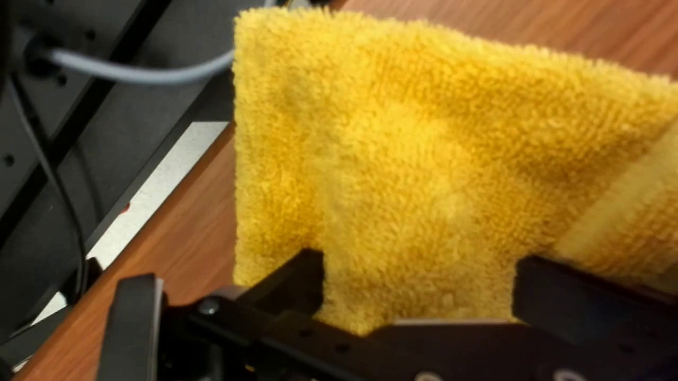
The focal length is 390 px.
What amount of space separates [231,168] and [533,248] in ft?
0.368

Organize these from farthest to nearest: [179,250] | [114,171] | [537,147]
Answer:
[114,171] > [179,250] > [537,147]

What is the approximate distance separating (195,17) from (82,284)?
0.157m

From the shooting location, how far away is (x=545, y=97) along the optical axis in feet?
0.360

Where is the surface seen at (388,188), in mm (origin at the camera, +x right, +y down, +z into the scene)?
(15, -1, 121)

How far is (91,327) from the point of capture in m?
0.177

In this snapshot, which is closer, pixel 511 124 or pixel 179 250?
pixel 511 124

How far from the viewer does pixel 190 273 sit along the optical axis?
6.37 inches

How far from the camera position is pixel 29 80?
0.627ft

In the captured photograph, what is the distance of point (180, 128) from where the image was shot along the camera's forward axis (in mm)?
197

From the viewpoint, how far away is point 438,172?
0.401 feet

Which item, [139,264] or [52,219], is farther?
[52,219]

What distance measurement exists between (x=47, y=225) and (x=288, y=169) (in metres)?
0.167

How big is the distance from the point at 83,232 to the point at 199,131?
89 mm

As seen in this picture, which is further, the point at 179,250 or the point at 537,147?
the point at 179,250

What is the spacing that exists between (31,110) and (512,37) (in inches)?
8.75

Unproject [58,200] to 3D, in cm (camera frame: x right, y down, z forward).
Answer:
(-15.0, 0.4, 20.6)

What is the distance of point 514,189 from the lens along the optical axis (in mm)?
122

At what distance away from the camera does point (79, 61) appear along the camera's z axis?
7.20 inches

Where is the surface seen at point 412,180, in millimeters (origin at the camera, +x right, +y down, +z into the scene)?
(22, -4, 121)

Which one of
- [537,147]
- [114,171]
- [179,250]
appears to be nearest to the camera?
[537,147]

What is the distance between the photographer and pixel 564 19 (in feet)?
0.432

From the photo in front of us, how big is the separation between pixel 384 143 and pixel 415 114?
0.013 metres
